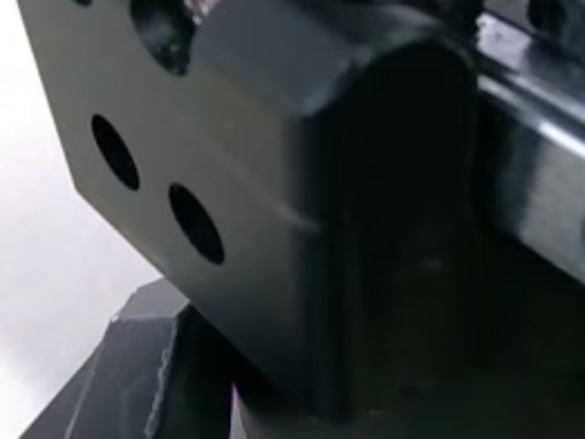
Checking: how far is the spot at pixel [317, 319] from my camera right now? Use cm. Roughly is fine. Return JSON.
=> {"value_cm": 5}
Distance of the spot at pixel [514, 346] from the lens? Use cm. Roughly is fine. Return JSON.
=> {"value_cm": 6}
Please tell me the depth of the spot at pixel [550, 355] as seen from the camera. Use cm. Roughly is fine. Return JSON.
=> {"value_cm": 6}
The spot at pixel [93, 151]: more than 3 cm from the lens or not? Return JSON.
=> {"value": true}
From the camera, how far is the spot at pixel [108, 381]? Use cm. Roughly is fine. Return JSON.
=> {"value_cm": 7}
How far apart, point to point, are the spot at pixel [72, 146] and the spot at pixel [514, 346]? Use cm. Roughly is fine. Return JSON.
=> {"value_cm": 4}
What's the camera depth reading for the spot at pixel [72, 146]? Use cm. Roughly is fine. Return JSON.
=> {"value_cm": 7}
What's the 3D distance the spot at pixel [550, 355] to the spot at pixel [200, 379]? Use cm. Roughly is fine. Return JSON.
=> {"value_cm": 3}
